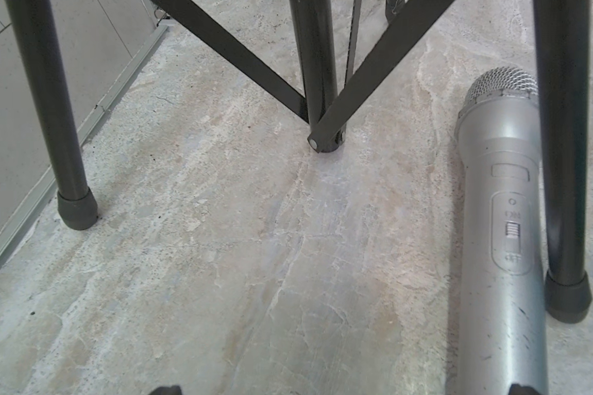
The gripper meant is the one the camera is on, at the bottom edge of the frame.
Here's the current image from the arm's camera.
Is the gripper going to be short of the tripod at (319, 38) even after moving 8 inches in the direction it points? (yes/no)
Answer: no
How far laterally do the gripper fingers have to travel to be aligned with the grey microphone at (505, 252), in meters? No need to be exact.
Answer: Looks like 0.07 meters to the right.
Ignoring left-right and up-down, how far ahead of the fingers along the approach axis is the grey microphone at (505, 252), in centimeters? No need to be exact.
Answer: 6 centimeters or so.
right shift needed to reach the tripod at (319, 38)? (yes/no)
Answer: no
